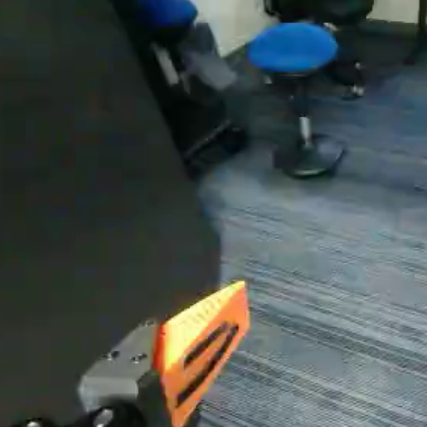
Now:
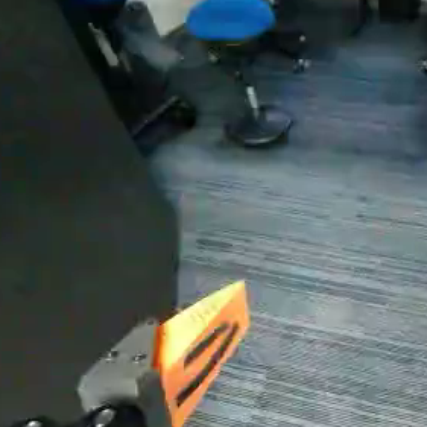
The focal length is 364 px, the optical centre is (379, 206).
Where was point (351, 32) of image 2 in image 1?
[407, 60]
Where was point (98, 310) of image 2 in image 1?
hidden
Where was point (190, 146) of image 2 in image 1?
[239, 172]
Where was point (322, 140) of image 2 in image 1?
[373, 175]
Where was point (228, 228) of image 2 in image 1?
[270, 266]
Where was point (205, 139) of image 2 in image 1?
[255, 165]
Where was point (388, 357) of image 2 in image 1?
out of view
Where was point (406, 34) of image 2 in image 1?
out of view
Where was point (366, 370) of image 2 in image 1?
out of view
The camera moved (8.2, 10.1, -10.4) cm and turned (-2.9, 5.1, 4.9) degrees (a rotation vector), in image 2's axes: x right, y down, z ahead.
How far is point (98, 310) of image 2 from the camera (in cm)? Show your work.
In image 1: hidden, so can't triangulate
Depth by eye: about 74.0 cm
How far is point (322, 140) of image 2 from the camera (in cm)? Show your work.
In image 1: (373, 175)
Lens distortion: small
Without the rotation = (373, 175) rotated by (2.9, -5.1, -4.9) degrees = (337, 158)
Disparity in y = 158 - 140 = 18 px
Pixels from centre = 158 - 206 = -48 px
Depth = (focal length * move down - pixels from centre * move ahead) / disparity = (364 * 10.1 - (-48) * (-10.4)) / 18 = (3676.4 - 499.2) / 18 = 3177.2 / 18 = 176.5 cm
